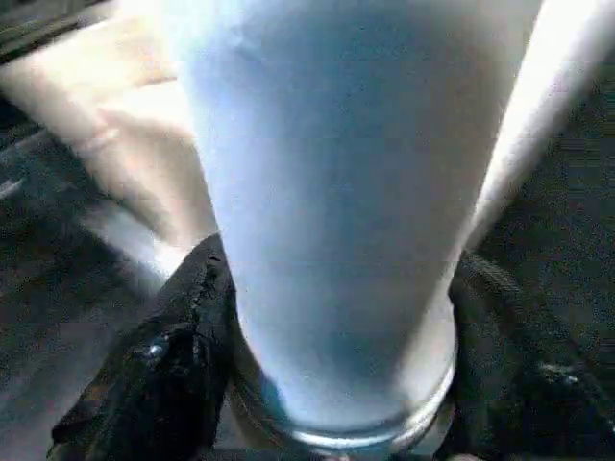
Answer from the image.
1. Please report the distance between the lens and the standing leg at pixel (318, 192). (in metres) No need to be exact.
0.05 m
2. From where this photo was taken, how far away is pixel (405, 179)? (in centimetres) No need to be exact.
5 cm
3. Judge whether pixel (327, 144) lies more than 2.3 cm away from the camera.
yes
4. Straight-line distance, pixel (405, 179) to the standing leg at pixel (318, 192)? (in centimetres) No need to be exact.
1 cm
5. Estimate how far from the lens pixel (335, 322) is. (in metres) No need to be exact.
0.06 m
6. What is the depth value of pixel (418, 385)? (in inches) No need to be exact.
3 in
